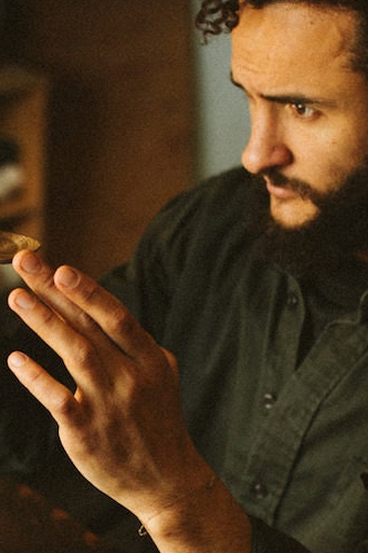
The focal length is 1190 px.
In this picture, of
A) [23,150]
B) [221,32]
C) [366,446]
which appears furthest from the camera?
[23,150]

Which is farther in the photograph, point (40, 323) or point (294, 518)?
point (294, 518)

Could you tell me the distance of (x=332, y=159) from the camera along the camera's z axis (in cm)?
149

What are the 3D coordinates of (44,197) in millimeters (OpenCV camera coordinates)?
(-438, -247, 3765)

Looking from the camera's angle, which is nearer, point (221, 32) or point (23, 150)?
point (221, 32)

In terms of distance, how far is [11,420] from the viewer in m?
1.50

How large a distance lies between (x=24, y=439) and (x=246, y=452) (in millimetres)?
301

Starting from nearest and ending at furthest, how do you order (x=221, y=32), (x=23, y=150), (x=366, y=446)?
(x=366, y=446)
(x=221, y=32)
(x=23, y=150)

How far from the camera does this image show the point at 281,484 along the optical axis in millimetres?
1532

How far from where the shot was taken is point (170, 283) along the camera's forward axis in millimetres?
1789

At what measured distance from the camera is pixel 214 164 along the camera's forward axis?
4166mm

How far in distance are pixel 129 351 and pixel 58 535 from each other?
0.46 metres

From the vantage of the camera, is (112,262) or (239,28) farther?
(112,262)

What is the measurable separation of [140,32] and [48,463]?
8.47ft

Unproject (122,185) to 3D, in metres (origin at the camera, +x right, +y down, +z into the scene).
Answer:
(-0.21, -0.30, 4.00)

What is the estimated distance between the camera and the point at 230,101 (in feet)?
13.3

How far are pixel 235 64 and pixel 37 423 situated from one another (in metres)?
0.52

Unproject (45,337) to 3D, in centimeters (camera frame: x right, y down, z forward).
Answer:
(-11, 5, 96)

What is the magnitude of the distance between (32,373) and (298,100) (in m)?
0.64

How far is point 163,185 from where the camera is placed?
4059 mm

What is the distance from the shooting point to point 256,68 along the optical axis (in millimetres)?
1485

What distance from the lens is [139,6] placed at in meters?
3.90

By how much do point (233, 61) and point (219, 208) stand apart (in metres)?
0.27
